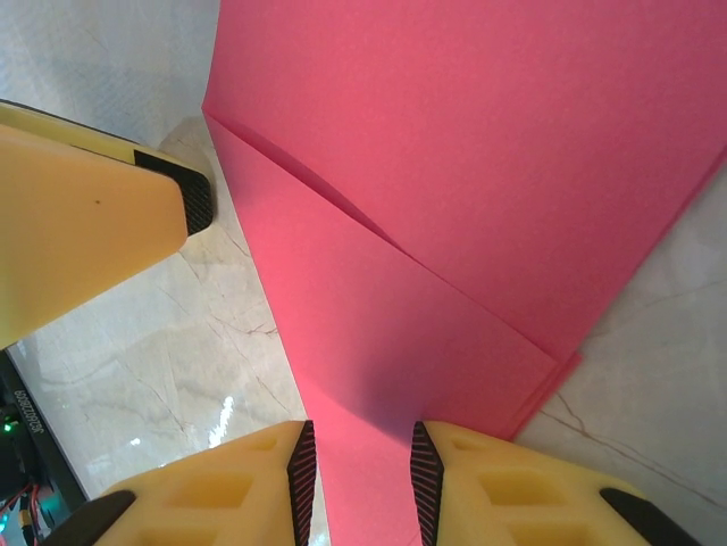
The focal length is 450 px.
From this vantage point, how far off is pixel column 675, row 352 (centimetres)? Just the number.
6.2
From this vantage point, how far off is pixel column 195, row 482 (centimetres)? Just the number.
6.8
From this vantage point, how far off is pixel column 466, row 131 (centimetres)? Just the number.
7.5
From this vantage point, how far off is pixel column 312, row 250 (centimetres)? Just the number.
10.4
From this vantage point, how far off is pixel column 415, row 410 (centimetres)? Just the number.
9.3
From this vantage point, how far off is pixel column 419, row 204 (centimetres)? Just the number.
8.3
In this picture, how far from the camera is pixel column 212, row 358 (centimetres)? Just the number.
14.6
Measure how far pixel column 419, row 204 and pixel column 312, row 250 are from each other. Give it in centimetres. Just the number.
3.1
